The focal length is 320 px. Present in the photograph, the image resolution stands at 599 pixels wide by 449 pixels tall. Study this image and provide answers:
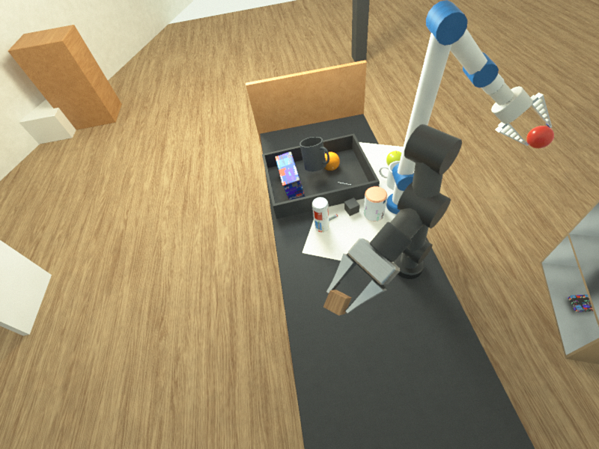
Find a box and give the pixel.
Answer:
[290, 176]

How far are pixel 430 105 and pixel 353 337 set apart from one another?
0.67m

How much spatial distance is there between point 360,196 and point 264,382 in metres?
1.00

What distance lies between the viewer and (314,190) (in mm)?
1277

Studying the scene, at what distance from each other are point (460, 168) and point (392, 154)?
1.24 metres

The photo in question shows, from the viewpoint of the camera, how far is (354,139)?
1.33 m

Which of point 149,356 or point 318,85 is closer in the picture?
point 318,85

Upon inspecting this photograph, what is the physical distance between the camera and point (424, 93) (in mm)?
812

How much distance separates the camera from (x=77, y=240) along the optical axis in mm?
2219

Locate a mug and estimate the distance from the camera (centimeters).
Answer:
(314, 153), 119.6 centimeters

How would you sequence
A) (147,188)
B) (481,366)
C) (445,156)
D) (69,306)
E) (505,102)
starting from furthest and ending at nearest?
(147,188), (69,306), (505,102), (481,366), (445,156)

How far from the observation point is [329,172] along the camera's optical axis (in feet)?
4.37

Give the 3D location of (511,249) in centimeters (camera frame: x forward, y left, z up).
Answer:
(181.6, -120.4, -14.2)

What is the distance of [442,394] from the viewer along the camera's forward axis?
803mm

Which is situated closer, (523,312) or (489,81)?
(489,81)

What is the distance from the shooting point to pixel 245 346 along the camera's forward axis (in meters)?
1.65

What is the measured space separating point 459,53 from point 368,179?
0.57m

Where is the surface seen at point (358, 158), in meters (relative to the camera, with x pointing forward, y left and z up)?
(1.345, -0.247, 0.279)

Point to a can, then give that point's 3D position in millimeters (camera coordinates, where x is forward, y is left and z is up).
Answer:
(375, 203), at (1076, -255, 69)

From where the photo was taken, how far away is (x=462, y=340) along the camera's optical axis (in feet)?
2.88
